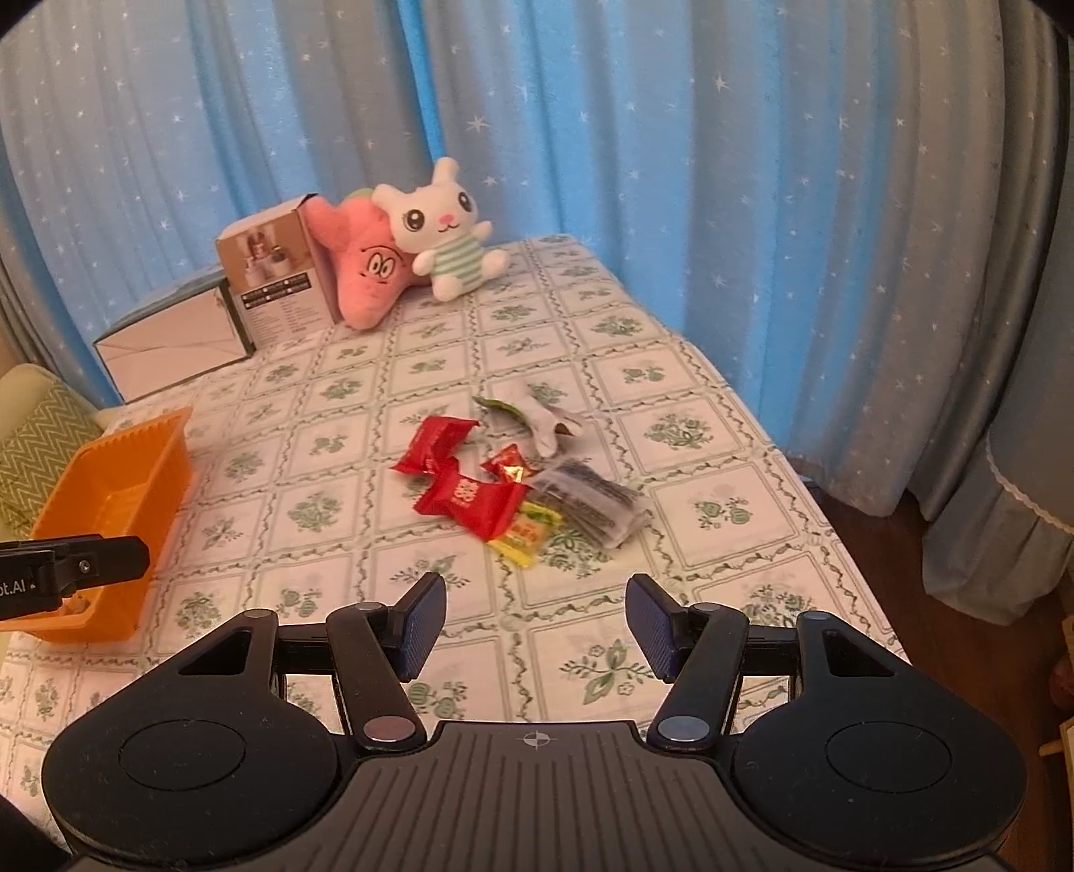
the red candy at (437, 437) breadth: 3.6 cm
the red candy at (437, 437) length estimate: 5.8 cm
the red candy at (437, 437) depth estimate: 39.3 cm
